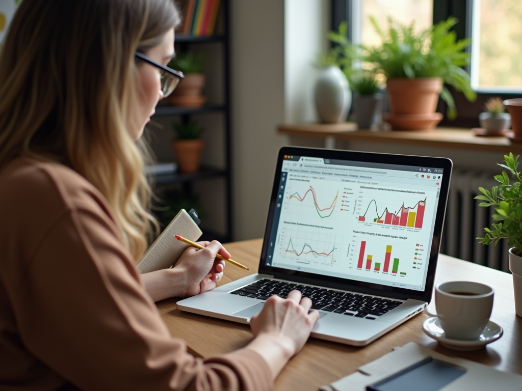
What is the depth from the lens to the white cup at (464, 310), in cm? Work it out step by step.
Edge pixels: (435, 304), (493, 304)
True span across the line of sight ≈ 8.6 cm
Span in pixels = 493 - 435 = 58 px
Focal length ≈ 590 px
Depth = focal length * true span / span in pixels = 590 * 8.6 / 58 = 87.5 cm
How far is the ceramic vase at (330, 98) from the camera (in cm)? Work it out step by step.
Edge pixels: (332, 66), (332, 123)
True span across the line of sight ≈ 25.4 cm
Span in pixels = 123 - 66 = 57 px
Depth = focal length * true span / span in pixels = 590 * 25.4 / 57 = 262.9 cm
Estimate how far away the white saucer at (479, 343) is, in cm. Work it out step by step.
Edge pixels: (422, 329), (503, 334)
True span across the line of sight ≈ 12.3 cm
Span in pixels = sqrt((503 - 422)^2 + (334 - 329)^2) = 81 px
Depth = focal length * true span / span in pixels = 590 * 12.3 / 81 = 89.6 cm
